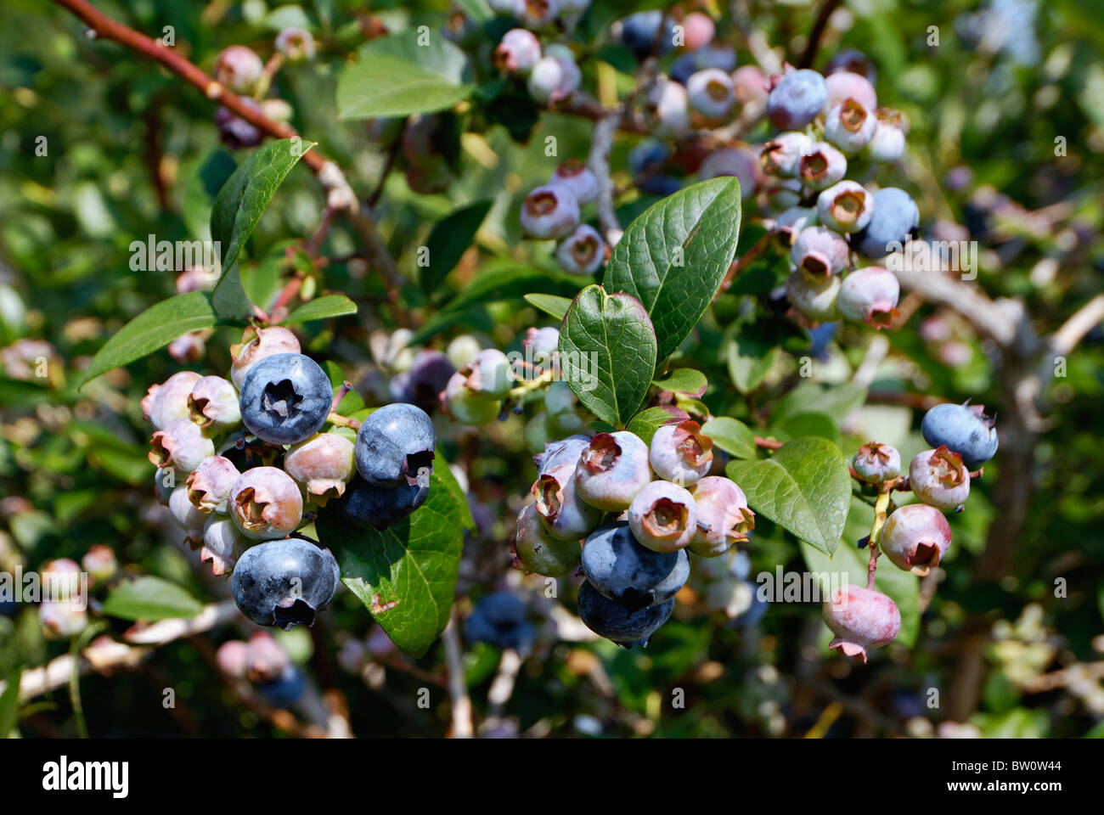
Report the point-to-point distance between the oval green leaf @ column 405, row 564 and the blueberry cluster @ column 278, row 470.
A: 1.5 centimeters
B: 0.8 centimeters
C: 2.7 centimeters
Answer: C
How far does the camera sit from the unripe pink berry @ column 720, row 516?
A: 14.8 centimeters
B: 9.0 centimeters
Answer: A
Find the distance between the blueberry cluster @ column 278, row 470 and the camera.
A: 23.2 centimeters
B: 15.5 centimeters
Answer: B
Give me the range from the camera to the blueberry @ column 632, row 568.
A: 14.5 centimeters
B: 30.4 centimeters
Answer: A
